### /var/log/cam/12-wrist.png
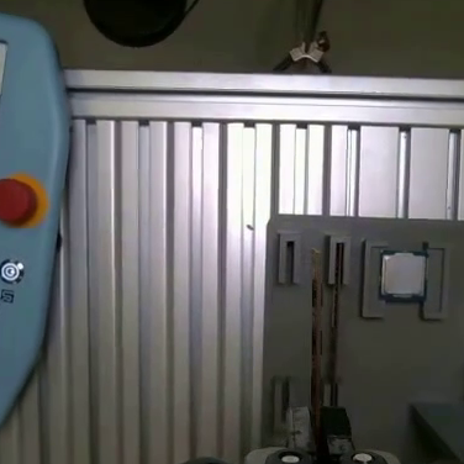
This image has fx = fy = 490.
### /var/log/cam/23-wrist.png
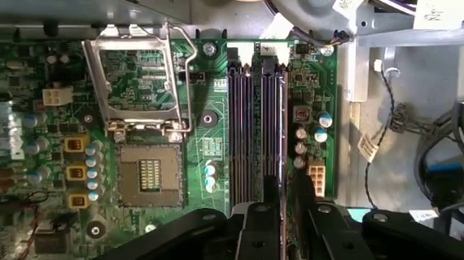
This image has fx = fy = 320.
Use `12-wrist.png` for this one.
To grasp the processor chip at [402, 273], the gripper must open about 1.3 inches.
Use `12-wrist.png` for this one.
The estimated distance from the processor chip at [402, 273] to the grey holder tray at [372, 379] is 3.4 inches.
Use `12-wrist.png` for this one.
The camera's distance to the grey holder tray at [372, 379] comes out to 14.9 inches.
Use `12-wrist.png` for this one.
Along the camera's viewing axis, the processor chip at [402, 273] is 14.2 inches out.
